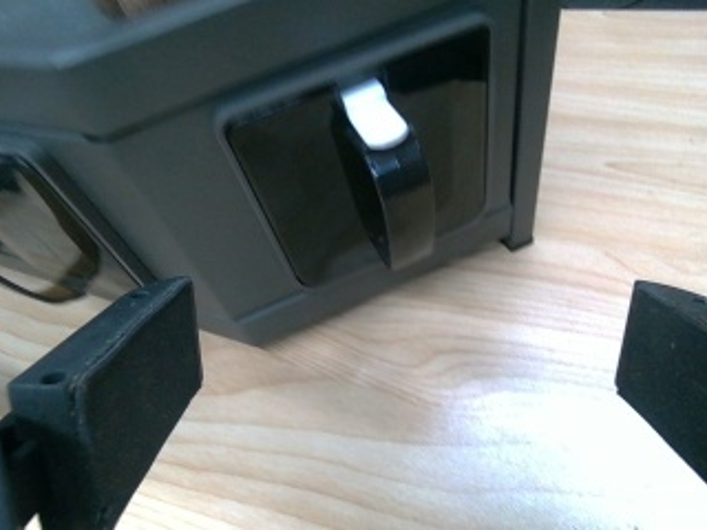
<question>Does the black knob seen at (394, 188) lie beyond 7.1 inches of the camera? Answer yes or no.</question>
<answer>No</answer>
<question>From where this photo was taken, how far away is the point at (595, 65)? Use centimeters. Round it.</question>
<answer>30 centimeters</answer>
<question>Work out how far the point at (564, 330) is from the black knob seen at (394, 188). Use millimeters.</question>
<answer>117 millimeters</answer>
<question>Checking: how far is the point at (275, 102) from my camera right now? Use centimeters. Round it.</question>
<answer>13 centimeters</answer>
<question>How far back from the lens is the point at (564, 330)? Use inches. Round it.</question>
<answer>8 inches</answer>
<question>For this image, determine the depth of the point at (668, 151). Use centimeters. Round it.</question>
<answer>24 centimeters</answer>
